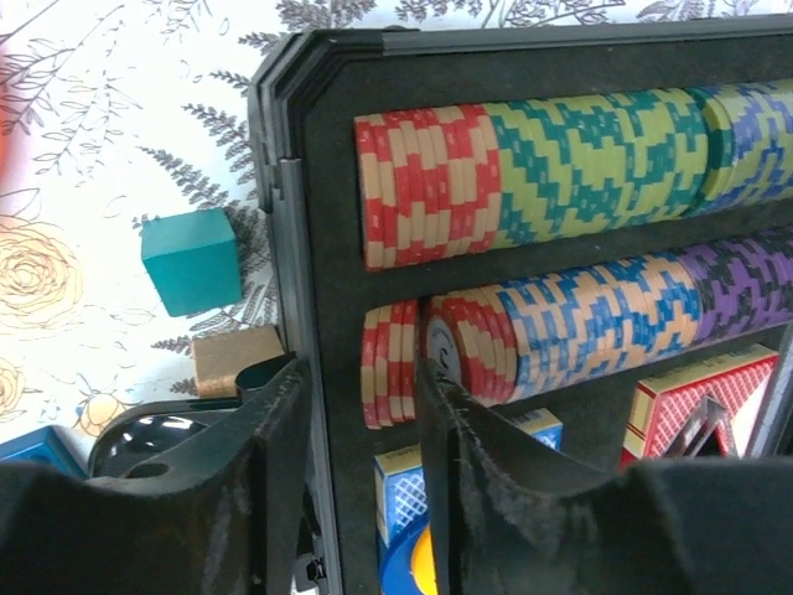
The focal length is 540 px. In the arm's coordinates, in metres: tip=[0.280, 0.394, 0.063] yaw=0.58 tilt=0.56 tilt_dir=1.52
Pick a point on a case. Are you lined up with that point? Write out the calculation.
Case: pixel (337, 74)
Spot straight below the gripper: (363, 369)
Offset right in the picture ~ -0.003 m
Offset up in the picture ~ 0.075 m
Picture right, in the arm's axes = (cos(yaw), sin(yaw)) = (cos(0.58), sin(0.58)) = (0.836, 0.548)
Picture up, in the arm's axes = (-sin(yaw), cos(yaw)) = (-0.548, 0.836)
Move = offset right * picture right + offset up * picture up = -0.003 * (0.836, 0.548) + 0.075 * (-0.548, 0.836) = (-0.044, 0.061) m
Goal = tip + move = (0.280, 0.394) + (-0.044, 0.061) = (0.236, 0.455) m
Length of the move = sqrt((-0.044)**2 + 0.061**2) = 0.075 m
Lined up (within 0.02 m)? 0.075 >= 0.02, so no
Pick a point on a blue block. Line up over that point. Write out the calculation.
Blue block: pixel (188, 241)
Spot straight below the gripper: (363, 369)
Offset right in the picture ~ -0.040 m
Offset up in the picture ~ 0.034 m
Picture right, in the arm's axes = (cos(yaw), sin(yaw)) = (cos(0.58), sin(0.58)) = (0.836, 0.548)
Picture up, in the arm's axes = (-sin(yaw), cos(yaw)) = (-0.548, 0.836)
Move = offset right * picture right + offset up * picture up = -0.040 * (0.836, 0.548) + 0.034 * (-0.548, 0.836) = (-0.052, 0.007) m
Goal = tip + move = (0.280, 0.394) + (-0.052, 0.007) = (0.228, 0.401) m
Length of the move = sqrt((-0.052)**2 + 0.007**2) = 0.052 m
Lined up to begin with (within 0.02 m)? 0.052 >= 0.02, so no
